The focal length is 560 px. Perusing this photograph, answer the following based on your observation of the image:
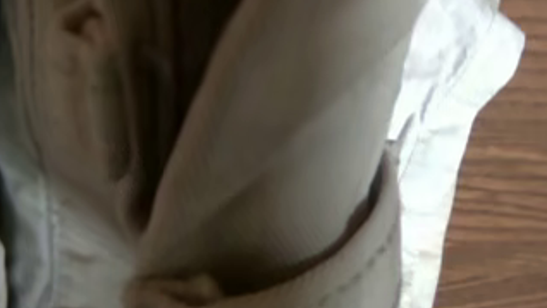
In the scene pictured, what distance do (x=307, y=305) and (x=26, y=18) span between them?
0.168 meters

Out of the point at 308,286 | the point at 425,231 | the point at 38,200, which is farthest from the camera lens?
the point at 425,231

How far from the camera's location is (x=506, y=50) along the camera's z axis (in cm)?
27.8

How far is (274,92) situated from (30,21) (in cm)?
15.2

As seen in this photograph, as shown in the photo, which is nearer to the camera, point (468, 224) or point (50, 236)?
point (50, 236)

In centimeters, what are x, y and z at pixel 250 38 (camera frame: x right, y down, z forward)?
(-0.3, -1.6, 7.6)

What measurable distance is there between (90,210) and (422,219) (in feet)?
0.535

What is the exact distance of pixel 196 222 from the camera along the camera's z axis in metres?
0.081

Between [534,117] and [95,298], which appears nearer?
[95,298]

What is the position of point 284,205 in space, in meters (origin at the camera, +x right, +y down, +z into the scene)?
(0.002, 0.007, 0.080)

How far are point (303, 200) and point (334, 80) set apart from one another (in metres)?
0.018

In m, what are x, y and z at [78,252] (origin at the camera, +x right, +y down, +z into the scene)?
(-0.079, 0.039, 0.228)

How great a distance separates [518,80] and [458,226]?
84 millimetres

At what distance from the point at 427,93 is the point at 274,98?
8.03 inches

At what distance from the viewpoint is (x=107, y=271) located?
0.760 ft

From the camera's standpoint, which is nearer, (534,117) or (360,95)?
(360,95)

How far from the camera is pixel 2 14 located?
0.667 ft

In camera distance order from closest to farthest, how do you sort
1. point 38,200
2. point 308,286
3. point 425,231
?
point 308,286
point 38,200
point 425,231

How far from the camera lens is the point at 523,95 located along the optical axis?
0.297m

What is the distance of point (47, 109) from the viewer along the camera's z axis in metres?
0.201

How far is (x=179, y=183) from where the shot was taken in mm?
80

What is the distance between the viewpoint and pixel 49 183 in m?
0.218

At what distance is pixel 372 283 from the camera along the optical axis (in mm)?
81
